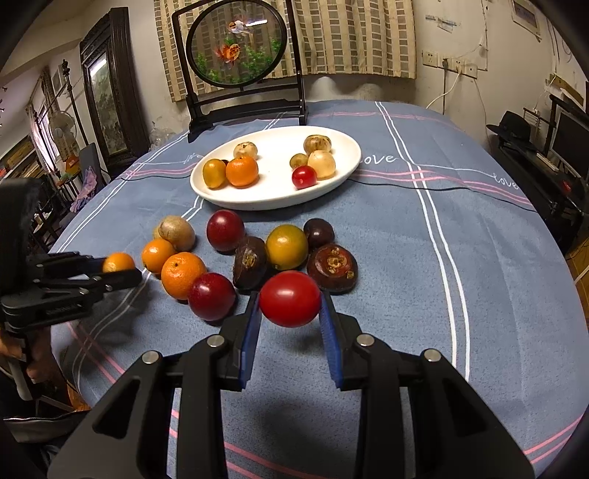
**In 'the larger orange mandarin at (x=183, y=268) is ___ the camera than the round glossy red tomato-like fruit at (x=289, y=296)', which phrase, farther from or closer to, would make the sentence wrong?**
closer to

**If someone named the wrong side of the round glossy red tomato-like fruit at (x=289, y=296) for the larger orange mandarin at (x=183, y=268) from the camera's view, which side would a correction say: left or right?**
left

**Raising the minimum range of a depth filter until one of the small red tomato at (x=303, y=177) or the larger orange mandarin at (x=183, y=268) is dropped, which goes first?**
the larger orange mandarin

**If this photo were mirrored horizontally, would the larger orange mandarin at (x=183, y=268) appear to the left or right of the small red tomato at (x=303, y=177)?**
right

